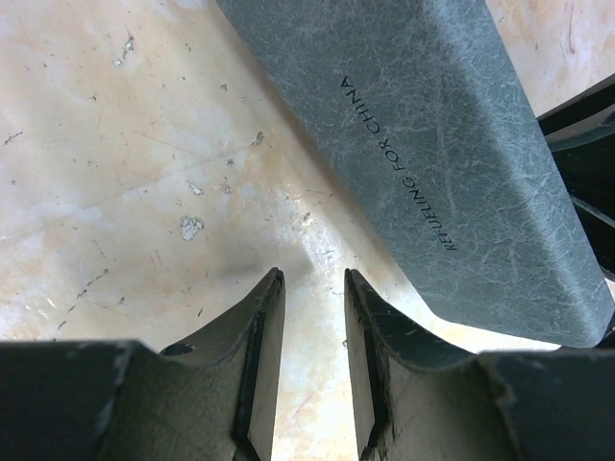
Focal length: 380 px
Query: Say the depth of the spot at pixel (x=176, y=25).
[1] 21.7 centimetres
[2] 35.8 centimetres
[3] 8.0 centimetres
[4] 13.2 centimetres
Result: 4
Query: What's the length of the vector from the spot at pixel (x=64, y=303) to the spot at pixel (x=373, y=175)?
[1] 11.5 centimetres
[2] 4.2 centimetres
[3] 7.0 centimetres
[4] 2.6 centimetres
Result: 1
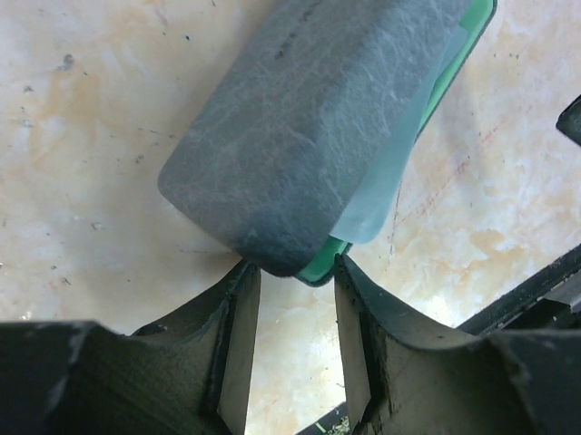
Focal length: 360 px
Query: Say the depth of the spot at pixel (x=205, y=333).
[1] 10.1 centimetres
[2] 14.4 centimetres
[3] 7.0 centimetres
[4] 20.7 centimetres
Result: 3
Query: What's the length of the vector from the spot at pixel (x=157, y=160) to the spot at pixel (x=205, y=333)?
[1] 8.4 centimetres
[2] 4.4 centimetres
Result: 1
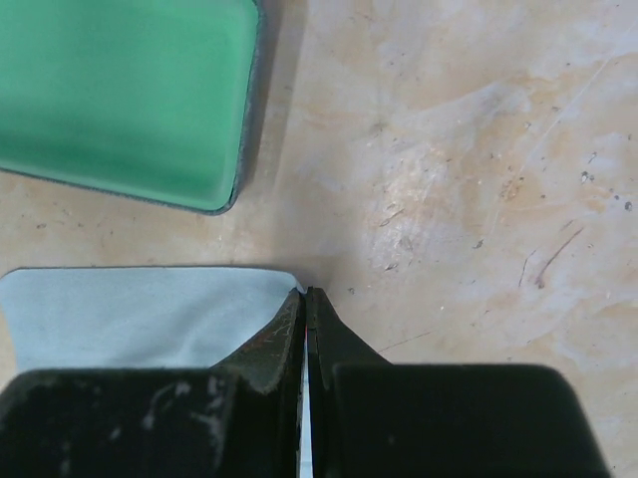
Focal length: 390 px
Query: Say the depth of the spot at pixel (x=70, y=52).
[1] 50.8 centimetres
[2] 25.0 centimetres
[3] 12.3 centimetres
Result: 3
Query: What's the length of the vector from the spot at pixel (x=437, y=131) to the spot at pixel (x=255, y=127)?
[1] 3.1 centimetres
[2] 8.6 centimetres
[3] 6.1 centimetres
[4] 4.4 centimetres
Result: 3
